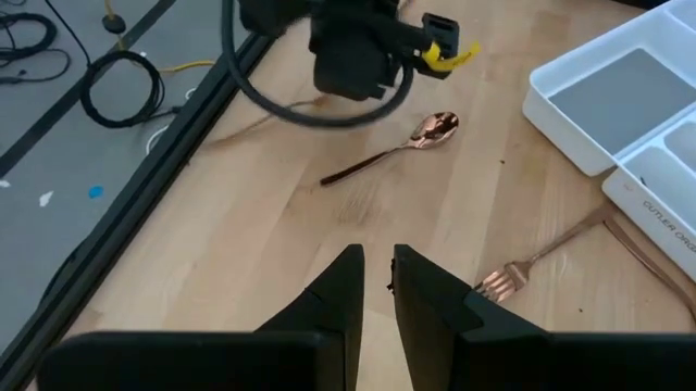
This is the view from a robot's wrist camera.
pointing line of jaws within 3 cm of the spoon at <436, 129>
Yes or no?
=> No.
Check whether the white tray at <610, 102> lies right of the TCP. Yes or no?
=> Yes.
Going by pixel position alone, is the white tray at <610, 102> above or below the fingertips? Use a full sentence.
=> In the photo, the white tray at <610, 102> is above the fingertips.
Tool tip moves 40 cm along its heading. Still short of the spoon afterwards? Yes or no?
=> No.
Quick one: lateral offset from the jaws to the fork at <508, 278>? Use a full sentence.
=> The arm's lateral step to align the jaws with the fork at <508, 278> is 13.0 cm to the right.
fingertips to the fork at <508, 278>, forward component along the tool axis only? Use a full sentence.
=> Looking down the gripper's axis, the fingertips are behind the fork at <508, 278> by 17.4 cm.
